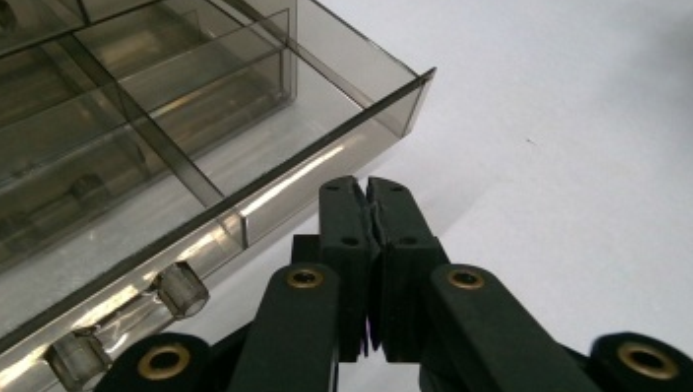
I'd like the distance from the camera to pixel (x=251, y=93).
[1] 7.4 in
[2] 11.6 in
1
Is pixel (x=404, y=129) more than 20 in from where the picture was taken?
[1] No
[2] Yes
1
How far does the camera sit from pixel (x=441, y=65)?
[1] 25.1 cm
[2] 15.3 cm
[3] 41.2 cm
1
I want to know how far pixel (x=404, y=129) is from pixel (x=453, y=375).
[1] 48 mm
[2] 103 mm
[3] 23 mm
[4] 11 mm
2
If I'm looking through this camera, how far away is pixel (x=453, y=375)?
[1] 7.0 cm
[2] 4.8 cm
1
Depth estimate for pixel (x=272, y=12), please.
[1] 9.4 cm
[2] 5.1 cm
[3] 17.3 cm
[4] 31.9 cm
3
